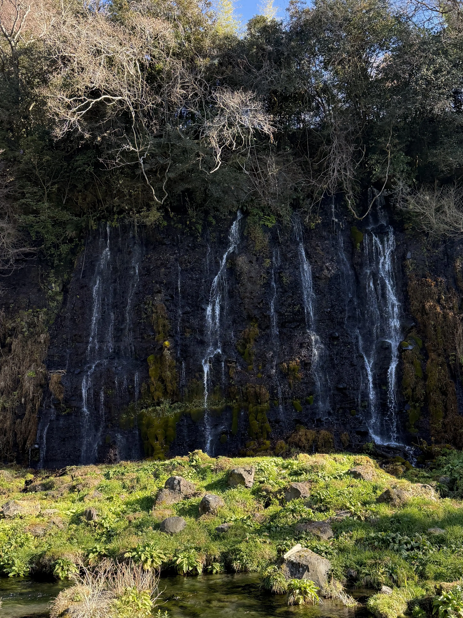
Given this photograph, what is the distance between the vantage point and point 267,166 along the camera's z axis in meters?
24.2

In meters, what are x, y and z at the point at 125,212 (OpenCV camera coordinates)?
(-4.67, -4.26, 24.82)

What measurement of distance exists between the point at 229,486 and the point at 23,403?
12095 millimetres

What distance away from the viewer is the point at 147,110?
919 inches

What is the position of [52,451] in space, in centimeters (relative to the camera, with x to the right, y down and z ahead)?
(-691, 553, 2146)

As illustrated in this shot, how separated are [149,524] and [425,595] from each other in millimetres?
5927

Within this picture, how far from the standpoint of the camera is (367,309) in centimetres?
2186

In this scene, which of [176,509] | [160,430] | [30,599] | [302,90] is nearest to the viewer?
[30,599]

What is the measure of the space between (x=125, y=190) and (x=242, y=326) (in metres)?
7.87

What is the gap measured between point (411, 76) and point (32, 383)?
1994cm

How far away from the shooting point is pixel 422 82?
72.5 feet

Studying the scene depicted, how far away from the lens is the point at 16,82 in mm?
24101

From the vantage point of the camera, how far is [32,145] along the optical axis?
75.8 ft

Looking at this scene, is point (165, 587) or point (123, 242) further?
point (123, 242)

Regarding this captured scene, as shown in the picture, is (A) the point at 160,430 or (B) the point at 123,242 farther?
(B) the point at 123,242

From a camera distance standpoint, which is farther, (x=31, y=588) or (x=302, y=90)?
(x=302, y=90)

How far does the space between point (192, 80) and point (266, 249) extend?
7.35m

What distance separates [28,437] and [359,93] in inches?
773

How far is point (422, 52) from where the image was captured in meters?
22.5

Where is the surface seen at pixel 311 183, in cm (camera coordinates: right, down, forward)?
(351, -542, 2435)

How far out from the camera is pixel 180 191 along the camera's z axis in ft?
79.3

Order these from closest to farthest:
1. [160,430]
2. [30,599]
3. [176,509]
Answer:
[30,599] → [176,509] → [160,430]

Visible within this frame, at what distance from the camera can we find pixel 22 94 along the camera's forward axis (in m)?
23.8
